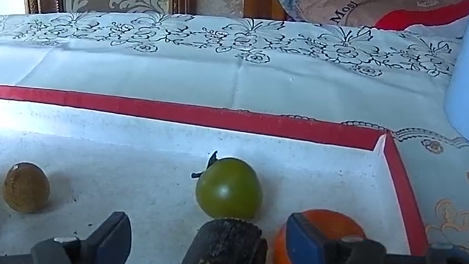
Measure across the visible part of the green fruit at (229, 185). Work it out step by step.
Real size ≈ 3.3 cm
Edge pixels: (196, 184), (260, 187)
Apparent size = √((260 − 196)² + (187 − 184)²) = 64 px
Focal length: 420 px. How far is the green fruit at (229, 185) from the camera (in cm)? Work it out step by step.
Distance = focal length × real size / apparent size = 420 × 3.3 / 64 = 21.7 cm
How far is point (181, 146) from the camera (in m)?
0.268
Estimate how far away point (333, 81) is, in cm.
38.4
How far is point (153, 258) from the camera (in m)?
0.195
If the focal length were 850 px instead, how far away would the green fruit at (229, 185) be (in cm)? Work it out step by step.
Distance = focal length × real size / apparent size = 850 × 3.3 / 64 = 43.8 cm
